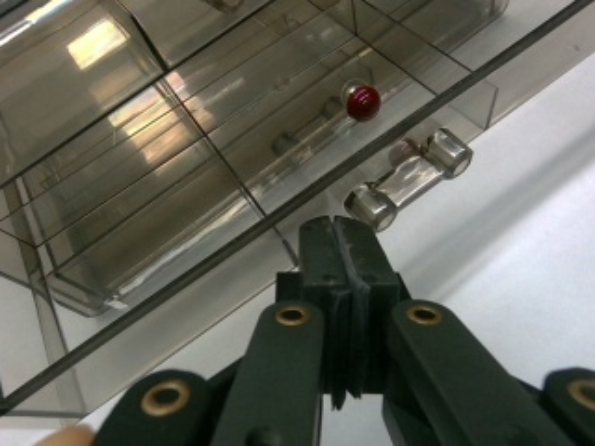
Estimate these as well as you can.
Is the spot at (514, 307) at a shallower depth than the spot at (294, 337)? (Y/N)
Answer:
N
Which object, the spot at (304, 158) or the spot at (443, 210), has more distance to the camera?
Answer:
The more distant is the spot at (304, 158).
I'm wondering how far the spot at (523, 424) is from the spot at (514, 307). Report lengths in cm.
Answer:
Somewhere around 9.4 cm.
Estimate the distance from the camera to the spot at (471, 300). Report lengths in cm.
Answer:
Approximately 13.5 cm.
Distance between the spot at (471, 300) and the spot at (304, 158) please
Report lengths in cm.
Answer:
Roughly 9.0 cm in a straight line.
Is the gap between the camera and the spot at (523, 424) smaller than 3 cm? (Y/N)
Answer:
N
Let me check the distance from the spot at (13, 75) to the spot at (294, 337). Report lengths in cm.
Answer:
Just about 9.3 cm.
the depth at the spot at (13, 75)? Report lengths in cm.
Answer:
Roughly 9.8 cm from the viewpoint.
